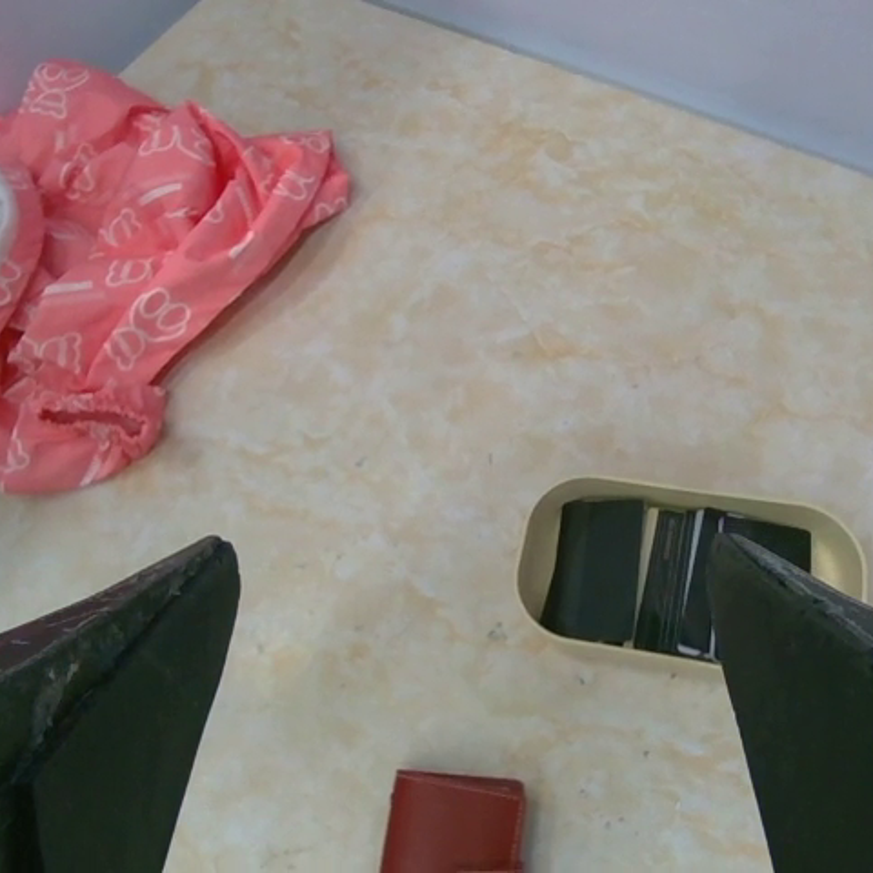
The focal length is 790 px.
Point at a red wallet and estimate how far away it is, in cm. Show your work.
Location: (457, 813)
Endpoints: (389, 821), (521, 829)
Size in pixels = sqrt((521 - 389)**2 + (829 - 821)**2) = 132 px
Real size ~ 7.3 cm
Depth = focal length * real size / size in pixels = 790 * 7.3 / 132 = 43.7 cm
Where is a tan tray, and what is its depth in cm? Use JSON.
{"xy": [837, 559], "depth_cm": 45.9}
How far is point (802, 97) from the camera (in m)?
0.583
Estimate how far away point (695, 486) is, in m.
0.503
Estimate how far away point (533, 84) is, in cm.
68.8
